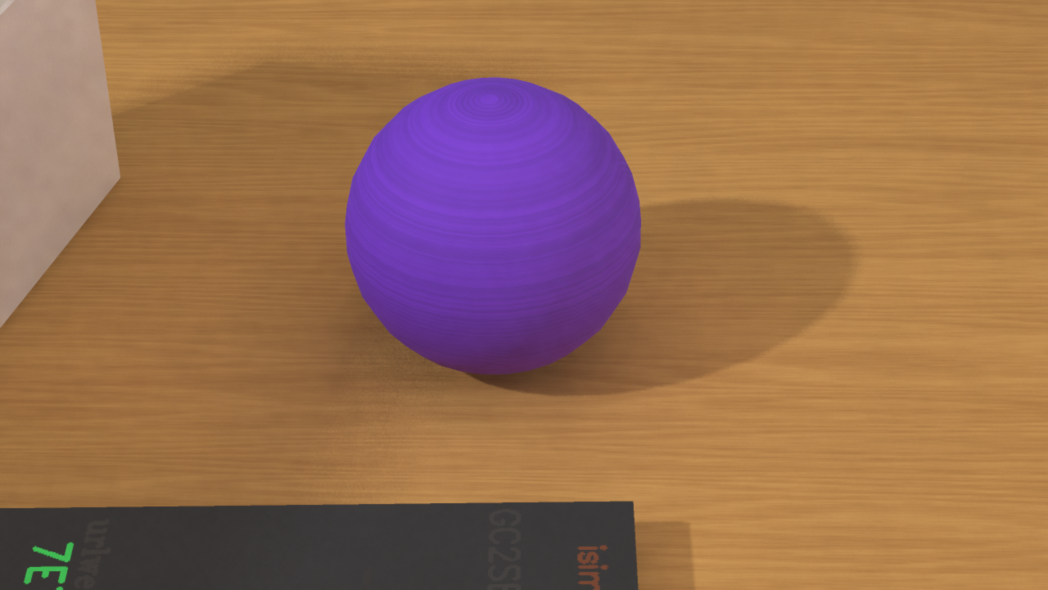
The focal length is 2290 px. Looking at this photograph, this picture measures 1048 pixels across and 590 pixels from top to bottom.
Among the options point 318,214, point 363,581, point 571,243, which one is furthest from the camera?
point 318,214

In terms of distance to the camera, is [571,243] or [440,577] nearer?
[440,577]

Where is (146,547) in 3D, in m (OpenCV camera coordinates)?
(-0.077, 0.051, 0.464)

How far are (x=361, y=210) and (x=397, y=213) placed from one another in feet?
0.043

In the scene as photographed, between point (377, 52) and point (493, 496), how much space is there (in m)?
0.195

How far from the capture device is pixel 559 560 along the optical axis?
0.459 meters

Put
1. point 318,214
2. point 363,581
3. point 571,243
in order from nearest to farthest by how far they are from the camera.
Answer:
point 363,581
point 571,243
point 318,214

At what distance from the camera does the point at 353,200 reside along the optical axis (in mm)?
504

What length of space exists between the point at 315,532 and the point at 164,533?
0.101 feet

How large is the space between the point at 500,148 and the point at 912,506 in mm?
116

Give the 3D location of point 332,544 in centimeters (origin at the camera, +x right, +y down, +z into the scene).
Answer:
(-3.9, 5.1, 46.4)

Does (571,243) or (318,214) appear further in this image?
(318,214)

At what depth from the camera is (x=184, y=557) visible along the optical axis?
0.461 m

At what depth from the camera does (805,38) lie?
650mm

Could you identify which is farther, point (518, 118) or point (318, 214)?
point (318, 214)

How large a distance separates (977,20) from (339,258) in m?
0.210

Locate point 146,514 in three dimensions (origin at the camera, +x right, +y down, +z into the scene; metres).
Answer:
(-0.078, 0.045, 0.472)

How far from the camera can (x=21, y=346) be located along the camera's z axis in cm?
53.8

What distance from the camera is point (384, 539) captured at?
465mm

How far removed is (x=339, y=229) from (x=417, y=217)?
92mm

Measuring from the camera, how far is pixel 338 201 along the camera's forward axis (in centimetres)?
58.6

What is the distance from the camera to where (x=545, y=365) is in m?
0.514

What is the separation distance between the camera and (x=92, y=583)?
45.5 centimetres
